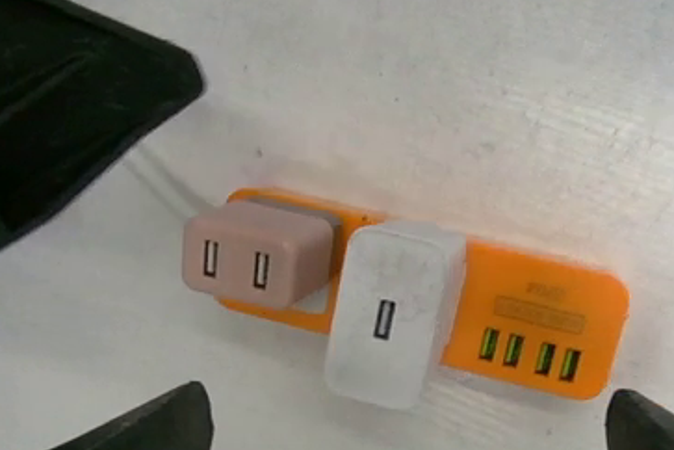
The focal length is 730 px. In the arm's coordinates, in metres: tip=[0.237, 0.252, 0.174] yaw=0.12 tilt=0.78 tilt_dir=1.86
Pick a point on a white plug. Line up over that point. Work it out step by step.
White plug: pixel (405, 266)
Where the gripper would land: (476, 328)
Offset right in the image ~ -0.015 m
Offset up in the image ~ 0.025 m
Image right, in the arm's axes = (cos(yaw), sin(yaw)) = (cos(0.12), sin(0.12)) = (0.993, 0.120)
Image up, in the arm's axes = (-sin(yaw), cos(yaw)) = (-0.120, 0.993)
Move = offset right * image right + offset up * image up = -0.015 * (0.993, 0.120) + 0.025 * (-0.120, 0.993) = (-0.018, 0.023) m
Goal = tip + move = (0.237, 0.252) + (-0.018, 0.023) = (0.219, 0.275) m
Distance to move = sqrt((-0.018)**2 + 0.023**2) = 0.029 m
Lined up before the move (within 0.02 m)? 0.029 >= 0.02, so no
